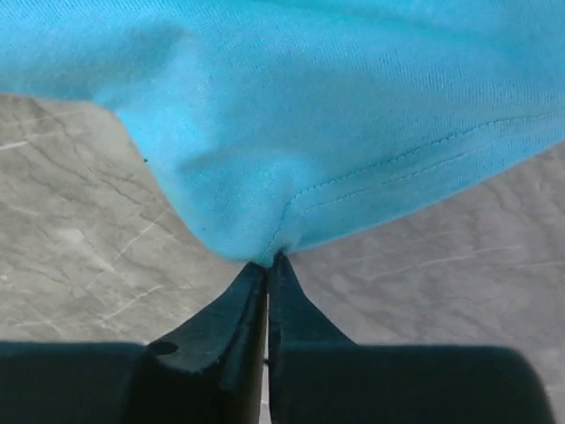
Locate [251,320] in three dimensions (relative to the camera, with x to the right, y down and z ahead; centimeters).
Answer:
(-0.6, 2.2, 9.3)

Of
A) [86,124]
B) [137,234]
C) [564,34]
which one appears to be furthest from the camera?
[137,234]

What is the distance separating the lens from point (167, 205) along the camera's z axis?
13.6 cm

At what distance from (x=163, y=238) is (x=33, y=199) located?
41mm

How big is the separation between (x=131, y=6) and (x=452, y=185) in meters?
0.09

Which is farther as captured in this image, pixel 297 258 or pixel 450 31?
pixel 297 258

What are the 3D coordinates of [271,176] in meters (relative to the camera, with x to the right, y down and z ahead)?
(-0.003, -0.010, 0.123)

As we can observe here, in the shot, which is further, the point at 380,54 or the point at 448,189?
the point at 448,189

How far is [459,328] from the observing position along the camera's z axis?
167 mm

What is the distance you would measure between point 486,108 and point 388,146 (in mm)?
25

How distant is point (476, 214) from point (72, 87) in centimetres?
11.5

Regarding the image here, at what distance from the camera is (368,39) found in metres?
0.10

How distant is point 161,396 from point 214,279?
119 mm

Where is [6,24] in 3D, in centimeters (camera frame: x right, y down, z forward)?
(-5.9, -4.0, 9.4)

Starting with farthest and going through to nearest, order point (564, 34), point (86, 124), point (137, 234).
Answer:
point (137, 234)
point (86, 124)
point (564, 34)

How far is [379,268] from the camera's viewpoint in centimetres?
14.9

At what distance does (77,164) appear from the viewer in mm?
128

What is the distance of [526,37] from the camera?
96 mm

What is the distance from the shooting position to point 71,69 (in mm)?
101

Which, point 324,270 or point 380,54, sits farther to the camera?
point 324,270

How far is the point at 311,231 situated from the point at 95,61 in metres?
0.07

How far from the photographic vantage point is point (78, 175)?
0.430 ft

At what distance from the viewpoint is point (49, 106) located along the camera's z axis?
11.7cm
